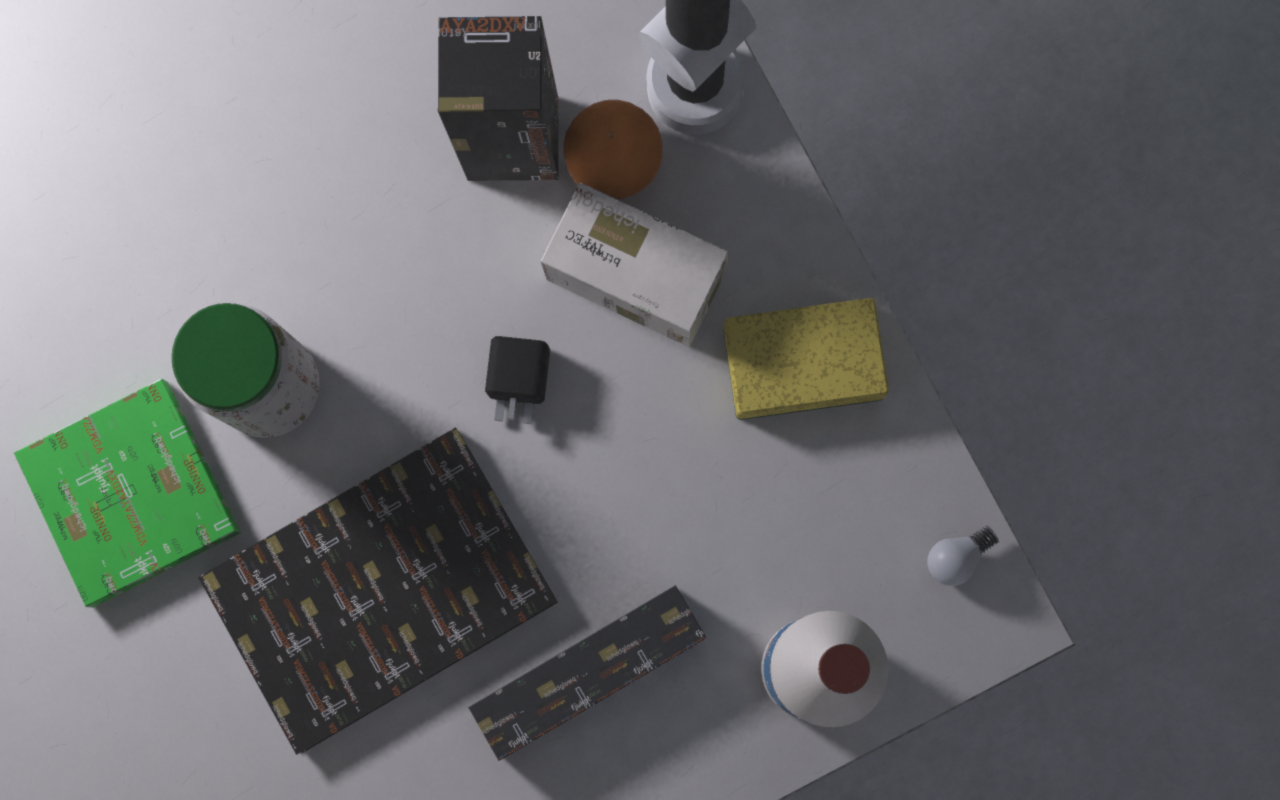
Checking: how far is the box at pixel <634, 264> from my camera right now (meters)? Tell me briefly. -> The camera is 1.46 m from the box at pixel <634, 264>.
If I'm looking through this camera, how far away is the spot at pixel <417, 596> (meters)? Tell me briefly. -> It's 1.48 m away.
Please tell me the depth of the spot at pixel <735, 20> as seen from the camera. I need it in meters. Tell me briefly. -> Around 1.39 m.
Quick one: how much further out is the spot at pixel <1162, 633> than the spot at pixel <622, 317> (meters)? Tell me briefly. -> The spot at pixel <1162, 633> is 0.60 m farther back.
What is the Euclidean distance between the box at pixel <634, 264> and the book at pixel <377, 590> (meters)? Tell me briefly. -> Looks like 0.31 m.
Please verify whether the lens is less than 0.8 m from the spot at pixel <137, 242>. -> no
